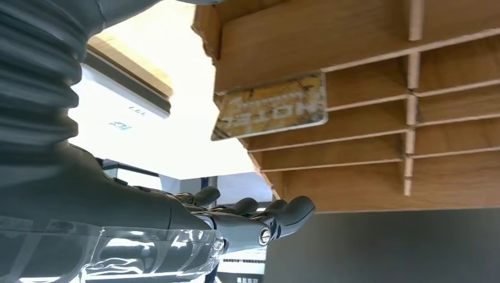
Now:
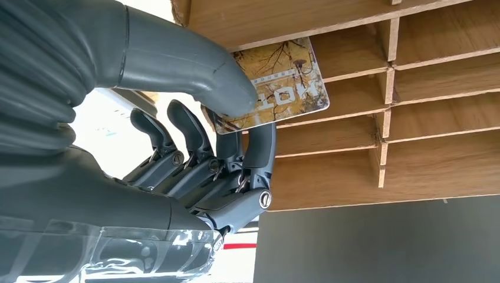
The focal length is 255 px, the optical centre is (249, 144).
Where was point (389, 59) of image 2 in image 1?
[409, 88]
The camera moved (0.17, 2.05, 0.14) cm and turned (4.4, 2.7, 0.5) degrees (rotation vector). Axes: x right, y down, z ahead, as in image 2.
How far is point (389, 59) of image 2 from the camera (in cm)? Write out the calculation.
In image 1: (409, 88)
Lens distortion: small
Corrected for the turn = (409, 88) rotated by (-4.4, -2.7, -0.5) degrees = (390, 108)
Disparity in y = 108 - 59 = 49 px
Pixels from centre = 108 - 144 = -36 px
Depth = (focal length × move down - pixels from centre × move ahead) / disparity = (255 × 2.05 - (-36) × 0.14) / 49 = (522.75 - (-5.04)) / 49 = 527.79 / 49 = 10.8 cm
